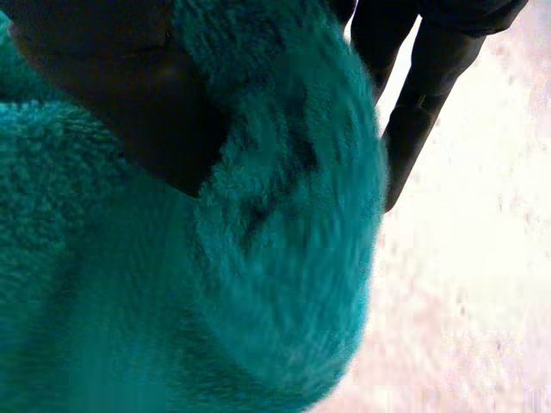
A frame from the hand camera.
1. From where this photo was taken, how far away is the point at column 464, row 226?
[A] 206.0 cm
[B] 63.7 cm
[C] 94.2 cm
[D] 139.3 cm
B
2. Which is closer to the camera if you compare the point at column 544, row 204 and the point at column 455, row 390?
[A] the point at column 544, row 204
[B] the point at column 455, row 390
B
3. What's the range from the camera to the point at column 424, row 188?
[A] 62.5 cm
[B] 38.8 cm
A
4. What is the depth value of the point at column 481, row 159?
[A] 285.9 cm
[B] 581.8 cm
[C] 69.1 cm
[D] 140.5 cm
C
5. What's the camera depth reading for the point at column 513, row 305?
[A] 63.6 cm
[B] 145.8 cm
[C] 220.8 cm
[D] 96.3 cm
A
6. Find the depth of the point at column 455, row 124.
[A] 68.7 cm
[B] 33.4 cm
A
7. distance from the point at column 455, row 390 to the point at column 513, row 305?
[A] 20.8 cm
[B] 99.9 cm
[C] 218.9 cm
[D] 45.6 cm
A
